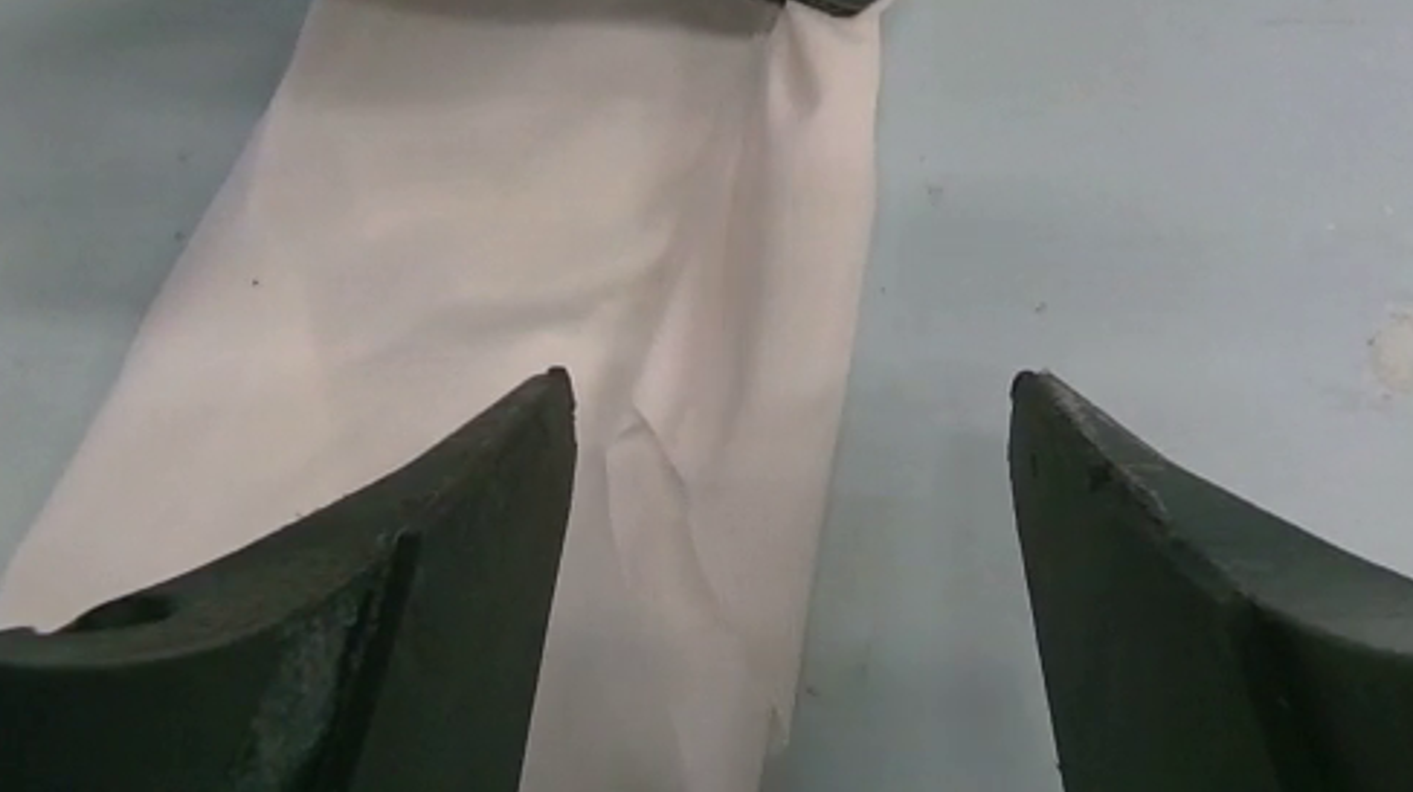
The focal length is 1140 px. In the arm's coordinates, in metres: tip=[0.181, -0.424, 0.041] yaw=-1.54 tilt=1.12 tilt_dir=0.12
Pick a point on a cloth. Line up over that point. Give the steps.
Cloth: pixel (538, 155)
Spot straight below the gripper: (815, 424)
Gap right in the picture ≈ -0.046 m
Gap up in the picture ≈ 0.045 m
Picture right, in the arm's axes = (cos(yaw), sin(yaw)) = (cos(-1.54), sin(-1.54)) = (0.031, -1.000)
Picture up, in the arm's axes = (-sin(yaw), cos(yaw)) = (1.000, 0.031)
Move = gap right * picture right + gap up * picture up = -0.046 * (0.031, -1.000) + 0.045 * (1.000, 0.031) = (0.044, 0.047) m
New position = tip + move = (0.181, -0.424) + (0.044, 0.047) = (0.225, -0.377) m
Length of the move = sqrt(0.044^2 + 0.047^2) = 0.064 m
Lined up to begin with (within 0.02 m)? 0.064 >= 0.02, so no
